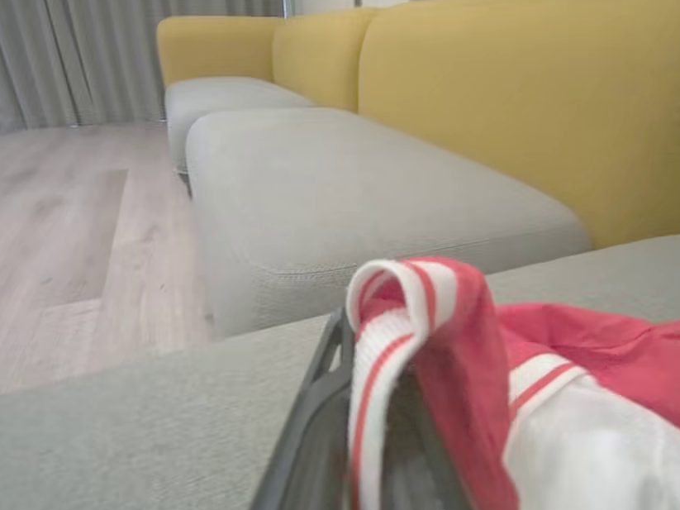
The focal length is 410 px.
How much extra depth does point x=8, y=212 have over point x=607, y=48?
90 cm.
I'd like the distance from the camera to point x=592, y=51.
64 cm.
State how much farther from the camera point x=99, y=17 is than point x=16, y=154.
53 cm.
Say the depth of point x=431, y=81.
106 cm.
